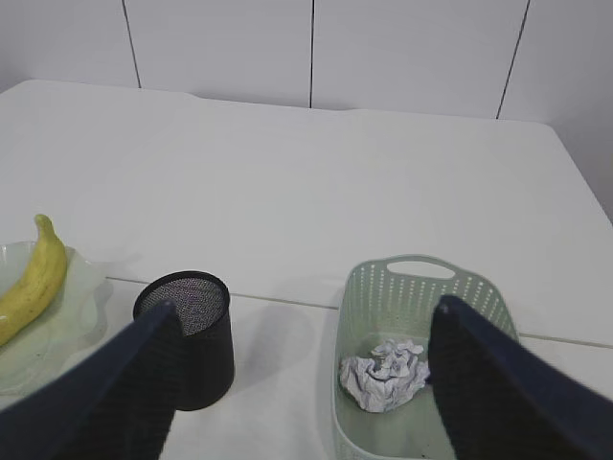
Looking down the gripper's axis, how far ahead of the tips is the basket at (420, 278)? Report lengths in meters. Along where the gripper points, the separation between its tips and the basket at (420, 278) is 0.315 m.
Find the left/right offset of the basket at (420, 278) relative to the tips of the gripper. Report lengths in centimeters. Lining my fingers up with the basket at (420, 278) takes a sideways move of 12.8 cm right.
